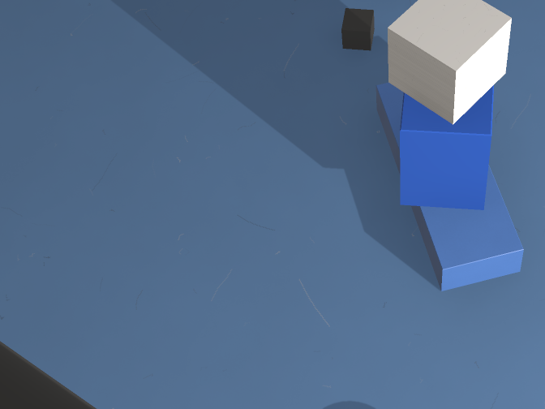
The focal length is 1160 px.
Input: Depth reading at point x=440, y=252? Roughly is fine. Tell me briefly.
Output: Approximately 65 centimeters.
Input: Can you tell how far the cube at x=448, y=53 is from the camera? Roughly is fine. Tell me briefly.
Output: 58 centimeters.
Input: Tell me how far into the scene point x=517, y=264 sits, measured from the camera. Roughly is fine. Tell me briefly.
Output: 66 centimeters from the camera.
